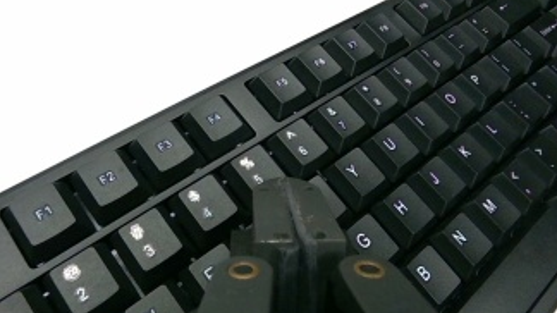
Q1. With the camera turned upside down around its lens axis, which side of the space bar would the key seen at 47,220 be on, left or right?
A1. Right

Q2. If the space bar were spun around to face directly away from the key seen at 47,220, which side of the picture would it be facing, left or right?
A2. Right

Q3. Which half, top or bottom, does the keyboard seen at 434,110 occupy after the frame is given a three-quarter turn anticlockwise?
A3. Bottom

